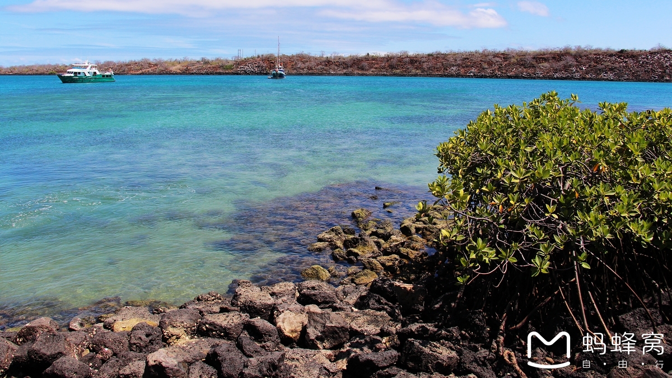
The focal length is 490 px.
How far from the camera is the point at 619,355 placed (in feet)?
15.9

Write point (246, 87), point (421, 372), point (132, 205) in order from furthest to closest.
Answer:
point (246, 87) → point (132, 205) → point (421, 372)

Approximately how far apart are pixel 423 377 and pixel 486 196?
238 cm

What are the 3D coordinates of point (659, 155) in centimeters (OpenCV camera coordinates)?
(439, -46, 670)

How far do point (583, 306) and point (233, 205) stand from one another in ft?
30.7

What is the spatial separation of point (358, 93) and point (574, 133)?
4766 cm

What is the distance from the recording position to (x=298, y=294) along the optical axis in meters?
7.35

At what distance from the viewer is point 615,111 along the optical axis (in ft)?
25.2

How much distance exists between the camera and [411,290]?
6.40 metres

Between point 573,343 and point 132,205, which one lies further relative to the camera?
point 132,205

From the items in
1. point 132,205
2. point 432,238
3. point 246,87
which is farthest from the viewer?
point 246,87

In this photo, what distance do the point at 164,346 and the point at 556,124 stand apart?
19.8 ft

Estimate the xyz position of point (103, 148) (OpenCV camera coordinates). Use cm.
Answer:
(-1007, -177, 2139)

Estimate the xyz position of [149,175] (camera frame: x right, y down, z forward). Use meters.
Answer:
(-6.15, -0.46, 16.30)

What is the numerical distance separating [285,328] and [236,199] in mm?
7919

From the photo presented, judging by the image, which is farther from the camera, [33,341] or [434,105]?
[434,105]

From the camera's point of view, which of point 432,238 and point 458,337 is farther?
point 432,238

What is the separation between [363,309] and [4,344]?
14.1 feet

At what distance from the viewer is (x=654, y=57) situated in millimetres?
79750

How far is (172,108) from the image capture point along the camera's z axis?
37969mm

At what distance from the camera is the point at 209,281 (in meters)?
8.47

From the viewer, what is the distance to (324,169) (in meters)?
16.9

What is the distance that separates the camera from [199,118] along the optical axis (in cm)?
3222
